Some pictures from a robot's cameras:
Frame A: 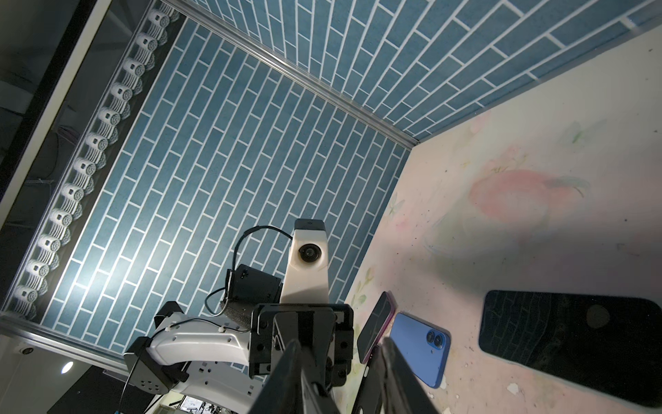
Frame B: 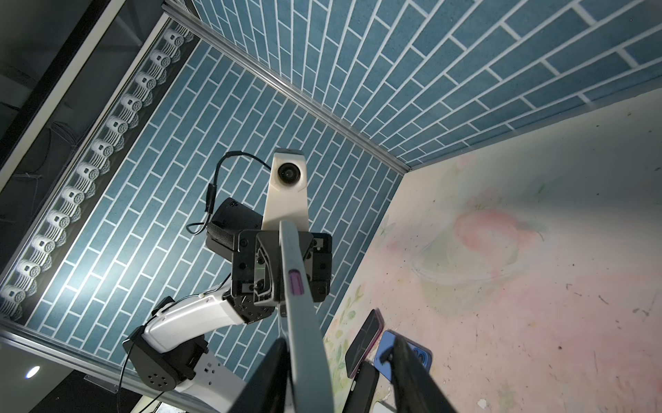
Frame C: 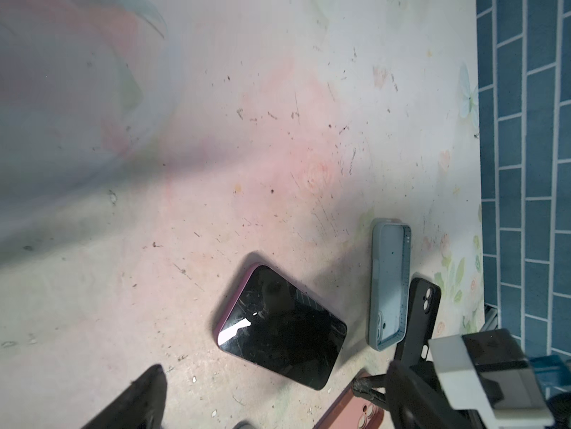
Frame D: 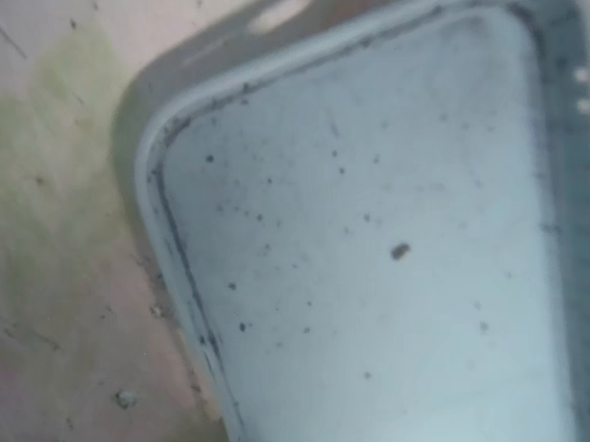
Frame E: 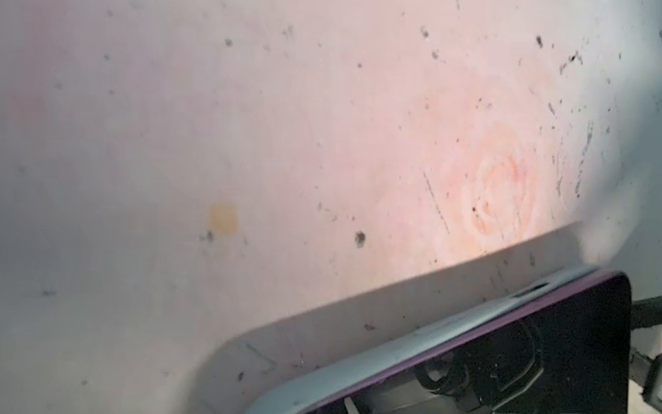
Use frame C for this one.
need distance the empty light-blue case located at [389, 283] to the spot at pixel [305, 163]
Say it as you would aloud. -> Twenty centimetres.
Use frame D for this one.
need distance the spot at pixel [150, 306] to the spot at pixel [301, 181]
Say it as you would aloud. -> Four centimetres.
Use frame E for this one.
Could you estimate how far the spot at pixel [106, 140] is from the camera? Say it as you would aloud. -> Eight centimetres.
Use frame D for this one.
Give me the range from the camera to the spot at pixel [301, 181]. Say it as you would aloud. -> Eight centimetres.
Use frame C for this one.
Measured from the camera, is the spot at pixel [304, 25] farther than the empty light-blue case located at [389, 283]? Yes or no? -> No.
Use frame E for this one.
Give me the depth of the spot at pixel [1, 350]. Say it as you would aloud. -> Seven centimetres.
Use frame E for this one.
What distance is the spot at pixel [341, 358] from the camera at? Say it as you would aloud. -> Eleven centimetres.
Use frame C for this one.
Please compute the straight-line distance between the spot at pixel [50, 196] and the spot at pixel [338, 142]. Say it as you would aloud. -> Twenty-four centimetres.
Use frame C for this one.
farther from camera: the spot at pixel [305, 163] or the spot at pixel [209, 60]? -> The spot at pixel [305, 163].
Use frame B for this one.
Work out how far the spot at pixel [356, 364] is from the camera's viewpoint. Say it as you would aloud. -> Fifty-three centimetres.
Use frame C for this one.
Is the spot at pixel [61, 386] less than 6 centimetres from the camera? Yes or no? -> No.
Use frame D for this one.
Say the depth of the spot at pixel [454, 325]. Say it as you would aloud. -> Ten centimetres.
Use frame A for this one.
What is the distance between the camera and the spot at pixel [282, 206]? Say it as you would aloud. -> Eighty centimetres.
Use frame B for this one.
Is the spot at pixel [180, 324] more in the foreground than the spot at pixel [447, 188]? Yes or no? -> Yes.
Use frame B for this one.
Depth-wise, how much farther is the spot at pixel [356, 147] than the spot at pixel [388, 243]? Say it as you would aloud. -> Eighteen centimetres.
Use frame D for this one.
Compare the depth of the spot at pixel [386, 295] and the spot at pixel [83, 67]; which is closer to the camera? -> The spot at pixel [83, 67].
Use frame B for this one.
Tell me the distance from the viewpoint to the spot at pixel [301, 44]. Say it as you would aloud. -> Fifty-nine centimetres.
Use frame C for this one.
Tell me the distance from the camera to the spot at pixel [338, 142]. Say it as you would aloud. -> Twenty-six centimetres.
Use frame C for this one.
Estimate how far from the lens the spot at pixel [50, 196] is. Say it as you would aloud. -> Thirteen centimetres.
